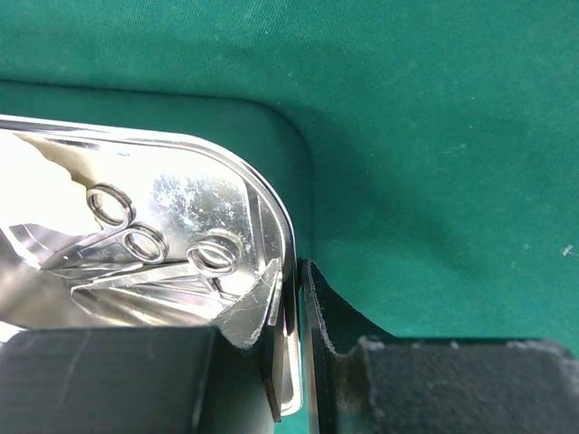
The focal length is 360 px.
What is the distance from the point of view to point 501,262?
138mm

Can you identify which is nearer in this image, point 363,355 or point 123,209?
point 363,355

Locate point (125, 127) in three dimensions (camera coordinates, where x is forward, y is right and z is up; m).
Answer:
(0.124, -0.060, 0.034)

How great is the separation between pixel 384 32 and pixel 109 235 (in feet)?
0.552

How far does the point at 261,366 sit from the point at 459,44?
9.8cm

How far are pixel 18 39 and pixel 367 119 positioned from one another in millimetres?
143

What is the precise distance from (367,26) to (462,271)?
0.331ft

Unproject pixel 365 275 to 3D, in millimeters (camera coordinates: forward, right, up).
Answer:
(165, 32, -24)

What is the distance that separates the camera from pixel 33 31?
137 millimetres

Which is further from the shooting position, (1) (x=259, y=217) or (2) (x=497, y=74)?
(1) (x=259, y=217)

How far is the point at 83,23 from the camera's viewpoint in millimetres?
128

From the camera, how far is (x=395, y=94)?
0.363 feet

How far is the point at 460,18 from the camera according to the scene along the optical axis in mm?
94

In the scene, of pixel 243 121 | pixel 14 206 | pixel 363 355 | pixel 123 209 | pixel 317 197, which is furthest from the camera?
pixel 14 206

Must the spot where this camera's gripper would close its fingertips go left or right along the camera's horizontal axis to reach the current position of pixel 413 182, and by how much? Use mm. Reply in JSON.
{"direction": "right", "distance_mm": 43}

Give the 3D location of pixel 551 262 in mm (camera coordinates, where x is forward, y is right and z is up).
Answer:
(131, 95, -15)

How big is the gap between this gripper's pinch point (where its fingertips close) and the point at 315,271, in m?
0.025

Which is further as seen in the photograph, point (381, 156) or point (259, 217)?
point (259, 217)

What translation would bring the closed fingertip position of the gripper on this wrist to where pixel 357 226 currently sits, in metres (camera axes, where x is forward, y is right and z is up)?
(-0.001, 0.027, 0.016)

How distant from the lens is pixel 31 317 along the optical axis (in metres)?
0.230

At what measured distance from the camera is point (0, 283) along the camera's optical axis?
0.760 ft

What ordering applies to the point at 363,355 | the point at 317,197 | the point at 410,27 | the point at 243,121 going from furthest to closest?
1. the point at 317,197
2. the point at 243,121
3. the point at 410,27
4. the point at 363,355

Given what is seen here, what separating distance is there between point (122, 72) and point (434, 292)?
15.8cm

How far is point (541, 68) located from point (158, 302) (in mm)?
222

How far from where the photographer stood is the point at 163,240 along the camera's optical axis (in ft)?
0.614

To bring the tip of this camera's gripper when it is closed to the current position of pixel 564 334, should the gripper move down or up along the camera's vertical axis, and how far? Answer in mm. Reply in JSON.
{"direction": "down", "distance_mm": 31}

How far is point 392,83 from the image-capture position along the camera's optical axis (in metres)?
0.109
